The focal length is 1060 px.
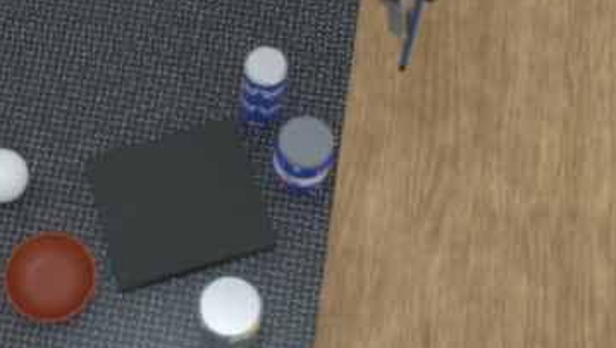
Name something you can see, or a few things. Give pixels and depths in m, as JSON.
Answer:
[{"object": "bowl", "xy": [50, 276], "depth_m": 1.300}, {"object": "box", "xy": [179, 205], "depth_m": 1.321}, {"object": "jar", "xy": [303, 154], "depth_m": 1.289}, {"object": "can", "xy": [229, 314], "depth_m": 1.198}]

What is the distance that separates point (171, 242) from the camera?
51.32 inches

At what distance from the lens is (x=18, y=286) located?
128.4cm

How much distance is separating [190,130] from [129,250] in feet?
0.58

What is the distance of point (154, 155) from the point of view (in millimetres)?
1341

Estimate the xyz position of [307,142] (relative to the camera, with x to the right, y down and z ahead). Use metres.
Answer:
(-0.002, -0.039, 1.295)

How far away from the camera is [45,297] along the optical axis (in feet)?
4.23

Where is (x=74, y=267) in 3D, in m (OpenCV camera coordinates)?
(-0.291, 0.118, 1.306)

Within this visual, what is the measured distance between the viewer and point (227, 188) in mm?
1335

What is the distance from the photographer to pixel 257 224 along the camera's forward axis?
132.2 cm

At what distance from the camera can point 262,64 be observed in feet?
4.21

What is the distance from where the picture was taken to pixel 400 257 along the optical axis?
6.541 ft
